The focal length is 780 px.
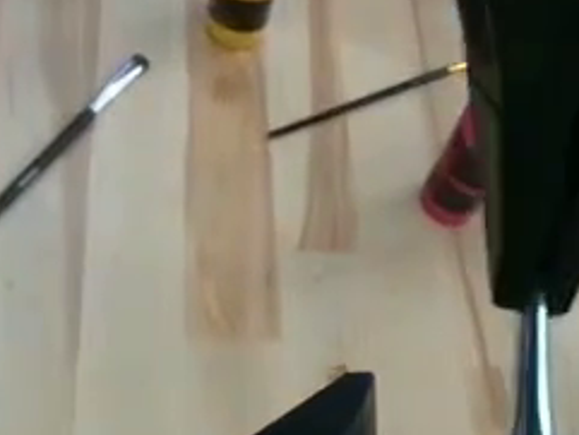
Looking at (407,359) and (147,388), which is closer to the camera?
(147,388)

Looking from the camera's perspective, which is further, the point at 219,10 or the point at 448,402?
the point at 219,10

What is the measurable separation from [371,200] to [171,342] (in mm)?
131

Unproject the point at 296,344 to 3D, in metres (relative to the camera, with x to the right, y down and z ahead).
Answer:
(0.005, 0.060, 0.372)

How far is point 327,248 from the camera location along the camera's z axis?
40.3 centimetres

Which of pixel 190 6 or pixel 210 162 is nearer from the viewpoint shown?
pixel 210 162

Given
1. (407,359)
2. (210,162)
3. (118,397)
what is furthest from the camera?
(210,162)

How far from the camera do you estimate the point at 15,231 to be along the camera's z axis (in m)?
0.379

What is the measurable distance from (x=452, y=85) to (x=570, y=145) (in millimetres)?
396

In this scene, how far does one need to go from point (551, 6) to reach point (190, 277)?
0.304 m

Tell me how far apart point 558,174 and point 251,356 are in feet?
0.901

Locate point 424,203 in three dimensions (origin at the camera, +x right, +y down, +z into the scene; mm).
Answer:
(75, -8, 425)

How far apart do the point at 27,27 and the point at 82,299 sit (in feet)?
0.524

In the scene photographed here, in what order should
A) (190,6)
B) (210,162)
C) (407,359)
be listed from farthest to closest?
(190,6) → (210,162) → (407,359)

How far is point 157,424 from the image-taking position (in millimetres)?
341

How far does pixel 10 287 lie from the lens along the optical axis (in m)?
0.364

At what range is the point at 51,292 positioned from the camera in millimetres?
367

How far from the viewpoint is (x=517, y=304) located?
4.58 inches

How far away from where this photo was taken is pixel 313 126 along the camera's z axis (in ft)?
1.462

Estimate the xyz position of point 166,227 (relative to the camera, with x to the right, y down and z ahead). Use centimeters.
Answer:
(-5.5, 0.5, 39.4)

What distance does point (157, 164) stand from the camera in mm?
413

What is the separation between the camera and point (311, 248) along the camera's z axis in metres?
0.401

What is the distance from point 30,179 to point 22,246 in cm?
3.5
